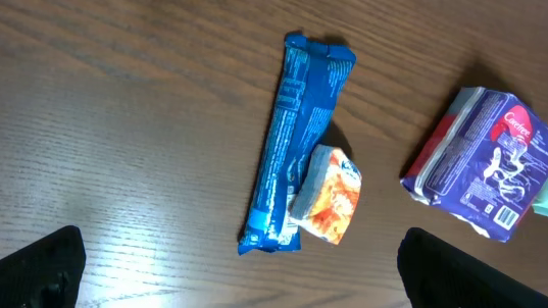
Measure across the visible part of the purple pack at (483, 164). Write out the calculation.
Actual size ≈ 12.6 cm
Opposite edges: (452, 214), (523, 103)
Size in the image = √((523 - 452)² + (214 - 103)²) = 132 px
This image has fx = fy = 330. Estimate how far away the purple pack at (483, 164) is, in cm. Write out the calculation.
Depth = focal length · actual size / size in the image = 330 · 12.6 / 132 = 31.5 cm
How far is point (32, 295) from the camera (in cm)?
7.8
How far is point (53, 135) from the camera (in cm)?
24.8
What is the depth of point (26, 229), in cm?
25.8
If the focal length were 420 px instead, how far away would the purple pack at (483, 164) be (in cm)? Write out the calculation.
Depth = focal length · actual size / size in the image = 420 · 12.6 / 132 = 40.1 cm
